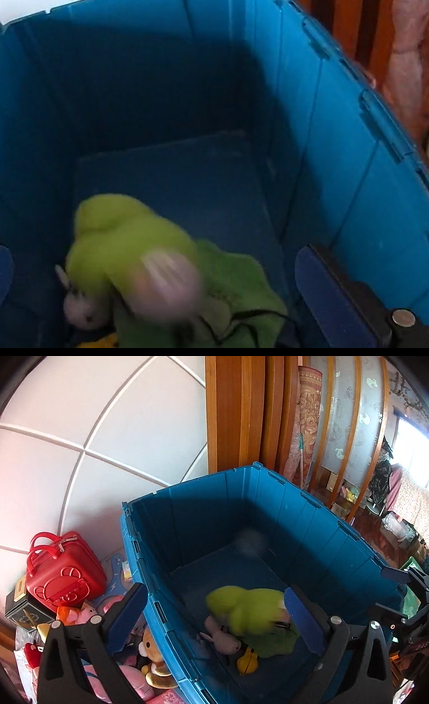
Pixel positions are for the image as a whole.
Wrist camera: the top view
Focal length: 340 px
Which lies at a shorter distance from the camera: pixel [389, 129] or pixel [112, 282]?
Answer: pixel [389, 129]
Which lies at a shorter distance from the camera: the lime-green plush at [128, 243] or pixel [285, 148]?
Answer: lime-green plush at [128, 243]
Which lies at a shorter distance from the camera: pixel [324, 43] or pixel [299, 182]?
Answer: pixel [324, 43]
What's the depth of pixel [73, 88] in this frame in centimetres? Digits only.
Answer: 51.4
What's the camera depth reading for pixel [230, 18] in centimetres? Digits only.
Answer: 48.1
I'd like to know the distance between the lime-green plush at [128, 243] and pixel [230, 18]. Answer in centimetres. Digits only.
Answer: 35.3
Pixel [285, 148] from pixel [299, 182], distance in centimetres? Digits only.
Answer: 5.6
